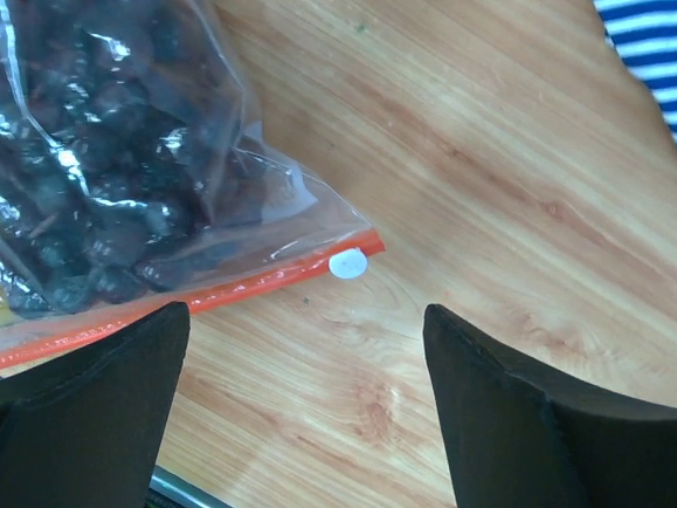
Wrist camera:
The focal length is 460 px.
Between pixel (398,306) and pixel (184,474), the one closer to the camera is pixel (398,306).
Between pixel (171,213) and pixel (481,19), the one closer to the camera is pixel (171,213).
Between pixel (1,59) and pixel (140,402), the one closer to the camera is pixel (140,402).
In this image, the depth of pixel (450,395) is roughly eleven centimetres.
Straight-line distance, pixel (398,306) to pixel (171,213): thirteen centimetres.
